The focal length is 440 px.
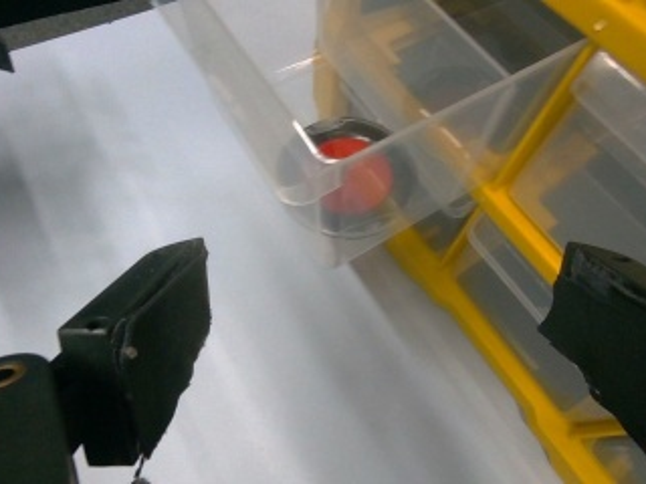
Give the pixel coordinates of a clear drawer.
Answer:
(384, 152)

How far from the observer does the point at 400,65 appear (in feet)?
0.707

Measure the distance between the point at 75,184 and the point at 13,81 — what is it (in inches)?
5.19

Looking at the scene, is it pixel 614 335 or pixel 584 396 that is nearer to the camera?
pixel 614 335

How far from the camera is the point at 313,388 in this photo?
27.7 cm

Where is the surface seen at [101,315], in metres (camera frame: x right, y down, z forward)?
(-0.032, 0.011, 0.065)

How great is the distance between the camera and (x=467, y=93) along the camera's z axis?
0.611 feet

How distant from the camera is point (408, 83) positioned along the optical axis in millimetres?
216

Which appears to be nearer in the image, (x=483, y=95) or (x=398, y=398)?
(x=483, y=95)

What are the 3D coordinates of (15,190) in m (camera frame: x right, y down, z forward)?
(-0.232, -0.039, 0.336)

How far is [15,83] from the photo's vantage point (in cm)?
38.4

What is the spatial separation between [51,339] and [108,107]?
0.648 ft

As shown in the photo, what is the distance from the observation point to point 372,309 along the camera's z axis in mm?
300

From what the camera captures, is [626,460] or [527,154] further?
[626,460]

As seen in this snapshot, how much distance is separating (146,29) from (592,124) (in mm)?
410

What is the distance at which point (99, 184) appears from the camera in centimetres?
34.0

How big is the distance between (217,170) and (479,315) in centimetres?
22.2

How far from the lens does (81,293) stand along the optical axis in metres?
0.301
